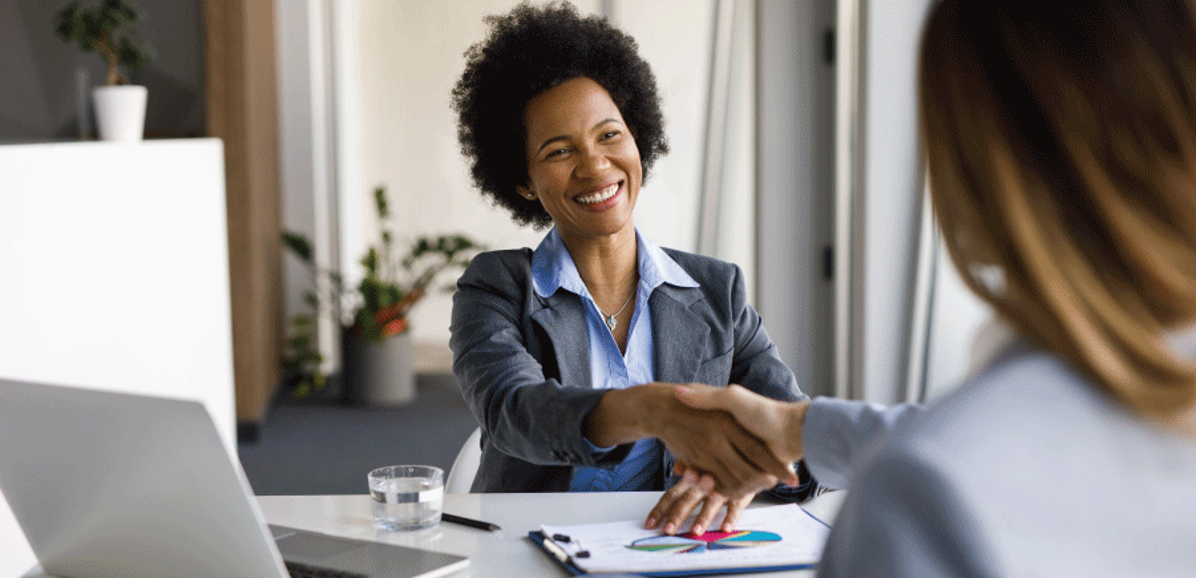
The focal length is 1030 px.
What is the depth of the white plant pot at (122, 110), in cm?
308.4
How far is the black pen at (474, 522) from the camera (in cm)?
135.4
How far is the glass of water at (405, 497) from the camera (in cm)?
135.2
